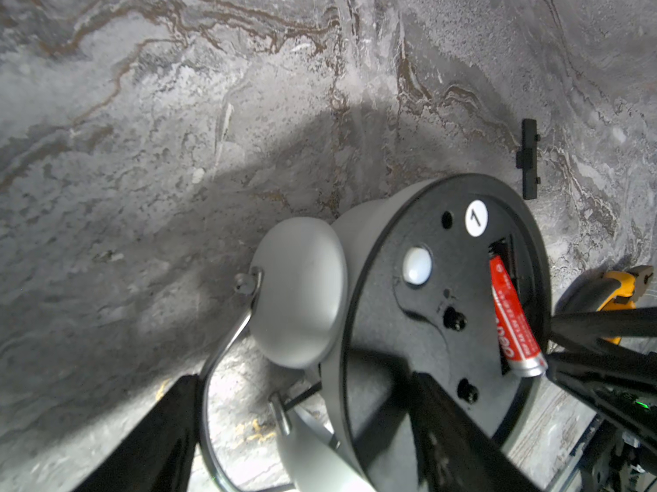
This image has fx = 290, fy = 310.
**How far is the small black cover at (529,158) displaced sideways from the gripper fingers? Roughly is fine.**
Probably 16 cm to the right.

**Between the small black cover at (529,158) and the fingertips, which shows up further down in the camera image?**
The fingertips are further down in the camera image.

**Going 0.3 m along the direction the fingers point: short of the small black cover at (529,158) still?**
No

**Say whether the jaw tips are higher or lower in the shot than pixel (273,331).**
The jaw tips are lower in the shot.

